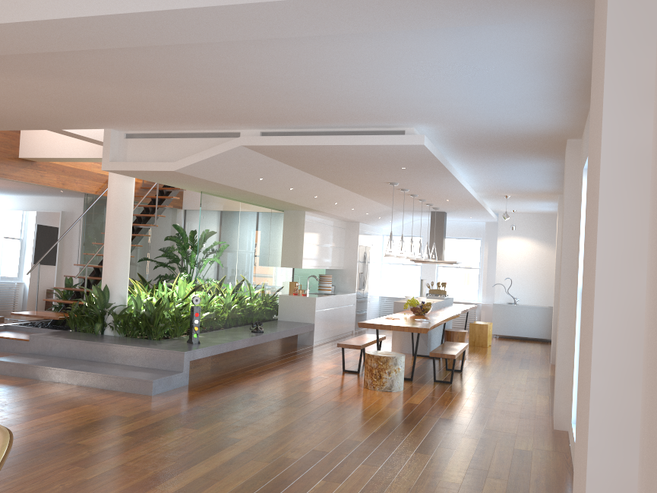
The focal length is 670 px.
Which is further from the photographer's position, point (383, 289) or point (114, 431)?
point (383, 289)

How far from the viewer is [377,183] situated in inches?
359

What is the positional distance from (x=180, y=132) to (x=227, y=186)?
4.11 ft

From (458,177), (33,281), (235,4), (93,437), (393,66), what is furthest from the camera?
(33,281)

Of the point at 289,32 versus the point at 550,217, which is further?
the point at 550,217

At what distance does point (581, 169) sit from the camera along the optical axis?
6.10 metres

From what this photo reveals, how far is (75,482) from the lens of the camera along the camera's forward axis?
4093 millimetres

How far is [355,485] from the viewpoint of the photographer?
4.39 m

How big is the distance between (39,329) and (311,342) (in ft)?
14.7

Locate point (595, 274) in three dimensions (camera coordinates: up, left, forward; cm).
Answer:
(-8, -73, 186)

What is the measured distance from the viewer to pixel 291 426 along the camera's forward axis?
5.81 m

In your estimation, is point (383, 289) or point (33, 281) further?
point (383, 289)

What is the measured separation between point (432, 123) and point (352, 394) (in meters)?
3.12

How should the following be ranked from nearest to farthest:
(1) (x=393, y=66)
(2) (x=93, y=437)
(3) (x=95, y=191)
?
1. (1) (x=393, y=66)
2. (2) (x=93, y=437)
3. (3) (x=95, y=191)

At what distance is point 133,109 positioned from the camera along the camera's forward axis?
599 cm

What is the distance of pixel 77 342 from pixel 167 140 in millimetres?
2606

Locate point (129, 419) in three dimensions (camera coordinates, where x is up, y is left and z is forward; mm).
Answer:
(-1472, 1692, 5691)

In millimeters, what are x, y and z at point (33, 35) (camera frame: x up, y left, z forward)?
(1197, 1675, 3763)

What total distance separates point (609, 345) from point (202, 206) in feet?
24.6

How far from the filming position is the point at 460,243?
15.9 metres

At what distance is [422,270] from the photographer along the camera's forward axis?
16.0m

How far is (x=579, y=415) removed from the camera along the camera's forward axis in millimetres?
2280

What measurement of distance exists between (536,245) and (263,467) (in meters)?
11.3
